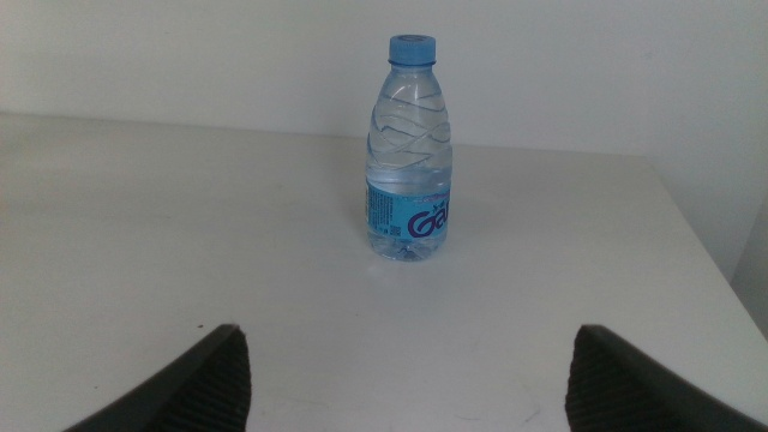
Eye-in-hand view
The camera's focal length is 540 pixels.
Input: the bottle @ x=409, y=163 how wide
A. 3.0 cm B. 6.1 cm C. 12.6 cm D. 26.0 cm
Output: B.
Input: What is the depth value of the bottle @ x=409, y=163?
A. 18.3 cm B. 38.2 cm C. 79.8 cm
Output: B.
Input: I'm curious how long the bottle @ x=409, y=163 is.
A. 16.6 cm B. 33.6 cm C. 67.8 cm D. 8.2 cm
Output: A.
